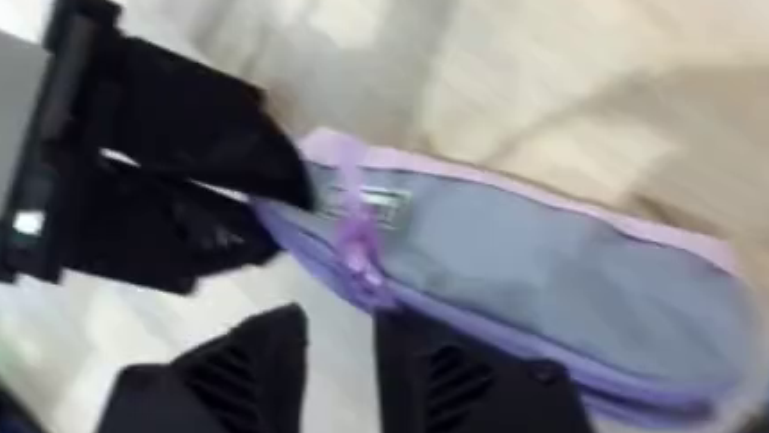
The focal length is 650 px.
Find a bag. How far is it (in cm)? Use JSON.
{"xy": [603, 292], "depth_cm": 23.8}
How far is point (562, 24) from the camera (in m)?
0.297
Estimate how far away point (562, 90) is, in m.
0.303
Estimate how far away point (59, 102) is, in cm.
20.9
